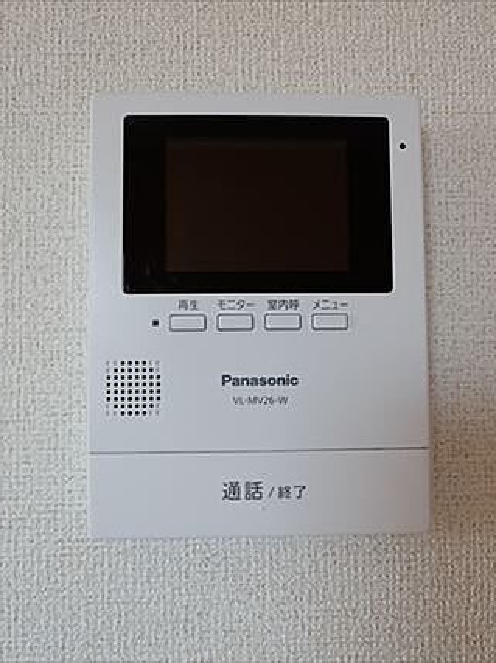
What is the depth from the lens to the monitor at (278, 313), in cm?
26.9
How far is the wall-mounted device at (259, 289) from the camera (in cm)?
26.9
